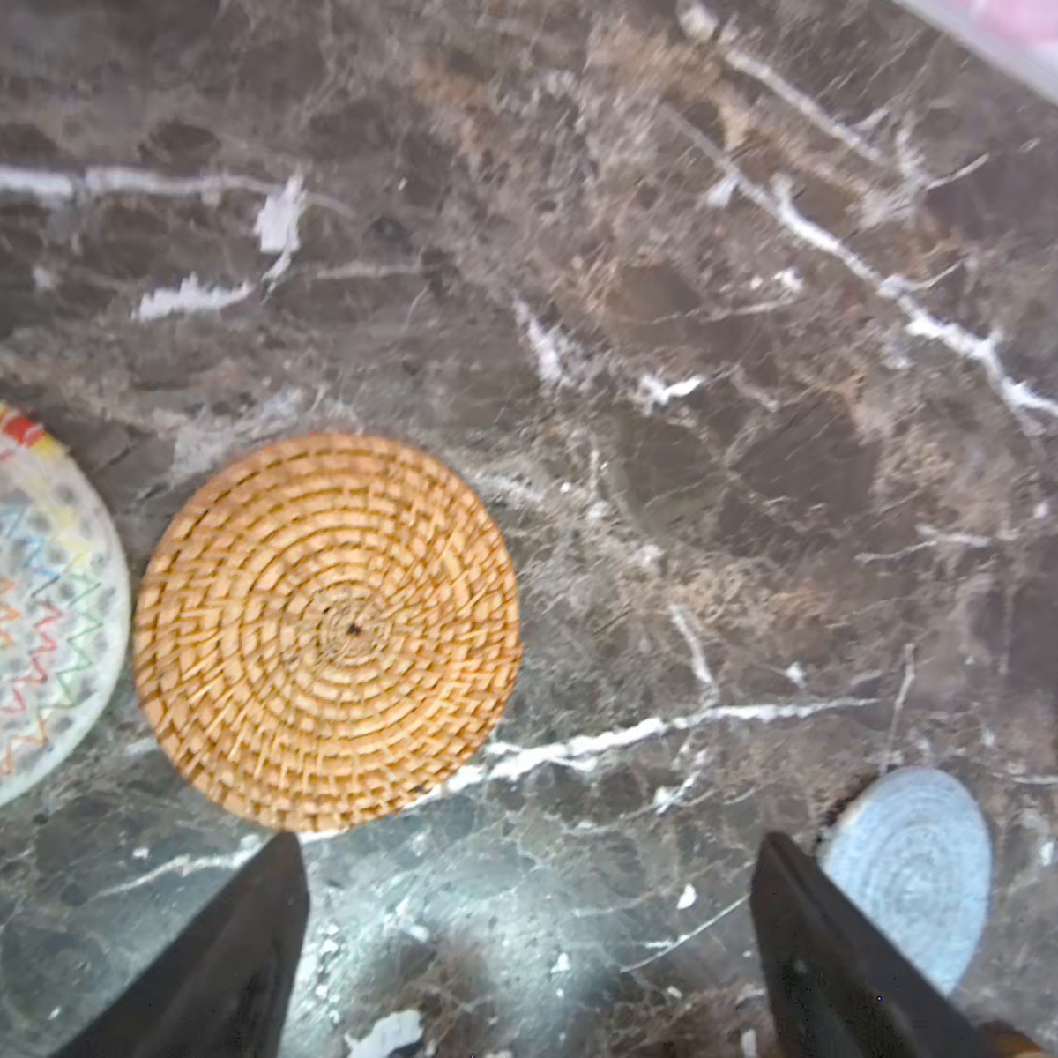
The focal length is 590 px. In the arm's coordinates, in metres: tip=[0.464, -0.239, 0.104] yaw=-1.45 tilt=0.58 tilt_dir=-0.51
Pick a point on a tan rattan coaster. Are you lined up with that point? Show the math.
Tan rattan coaster: at (326, 611)
Spot straight below the gripper: (409, 708)
Gap right in the image ≈ -0.024 m
Gap up in the image ≈ 0.028 m
Image right, in the arm's axes = (cos(yaw), sin(yaw)) = (cos(-1.45), sin(-1.45)) = (0.121, -0.993)
Image up, in the arm's axes = (-sin(yaw), cos(yaw)) = (0.993, 0.121)
Move = gap right × image right + gap up × image up = -0.024 × (0.121, -0.993) + 0.028 × (0.993, 0.121) = (0.025, 0.027) m
Target = tip + move = (0.464, -0.239) + (0.025, 0.027) = (0.489, -0.212) m
Length of the move = √(0.025² + 0.027²) = 0.037 m
Lined up (within 0.02 m)? 0.037 ≥ 0.02, so no
